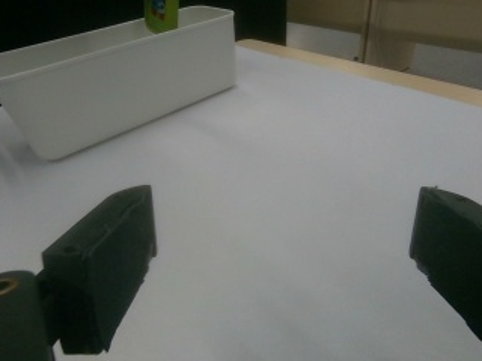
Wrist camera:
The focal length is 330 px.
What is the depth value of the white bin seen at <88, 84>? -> Approx. 12.8in.
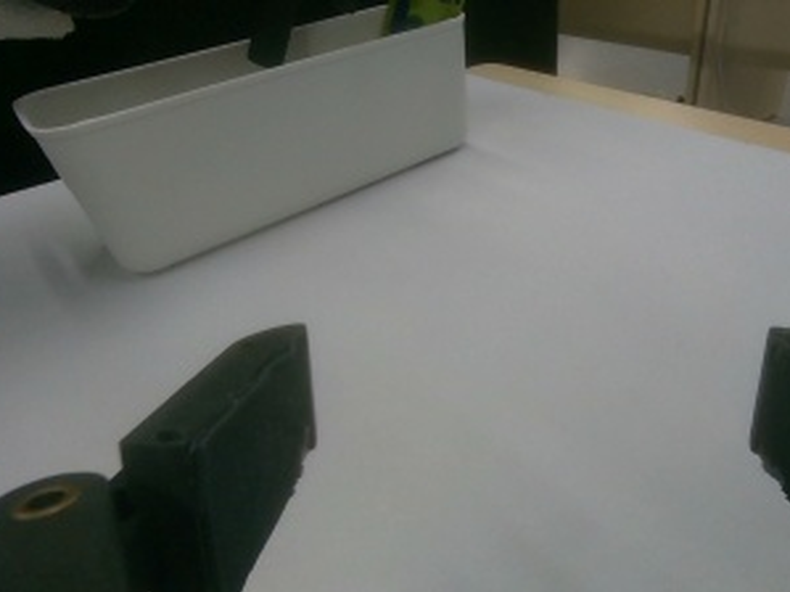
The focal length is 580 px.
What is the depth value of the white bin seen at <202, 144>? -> Approx. 12.8in.
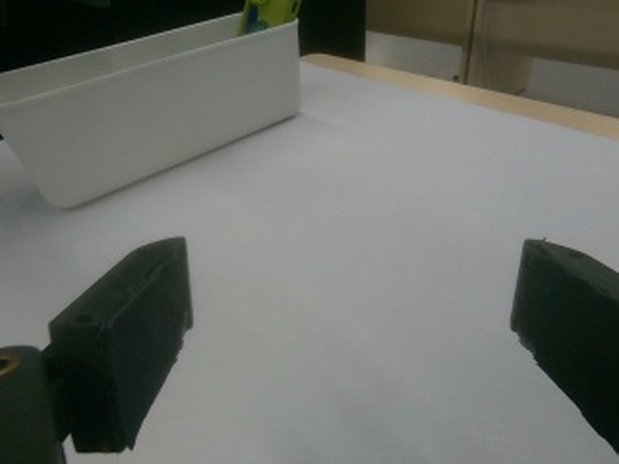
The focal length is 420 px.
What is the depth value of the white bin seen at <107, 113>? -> Approx. 12.9in.
